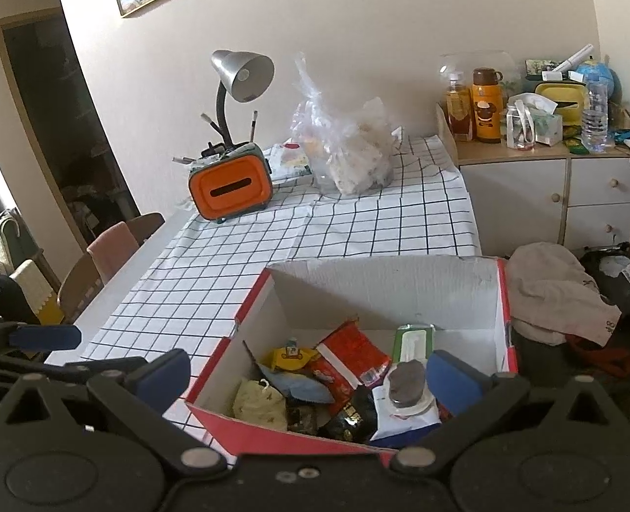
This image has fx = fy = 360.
1. What's the z-distance of point (34, 82) from the camera?
1. 112cm
2. 233cm
2
2. Between point (366, 196) and point (200, 209), how far is it?
1. 20cm
2. 39cm
3. 10cm
2
3. Can you estimate how far point (201, 172) is from point (34, 82)?
1. 464cm
2. 313cm
2
4. Compare the depth of point (99, 45) and point (79, 202); which is closer to the camera?
1. point (79, 202)
2. point (99, 45)
2
5. How much deeper does point (24, 145) sit in the image than point (201, 172)?
1. 56cm
2. 35cm
3. 144cm
4. 90cm
4
6. From this vantage point, how far off is point (366, 196)?
1. 38cm
2. 79cm
3. 163cm
2
7. depth from camera for point (200, 209)
1. 359cm
2. 83cm
3. 747cm
4. 173cm
2
8. Could you tell me how far apart point (79, 202) and point (24, 145) really are?
1. 289cm
2. 512cm
3. 163cm
3
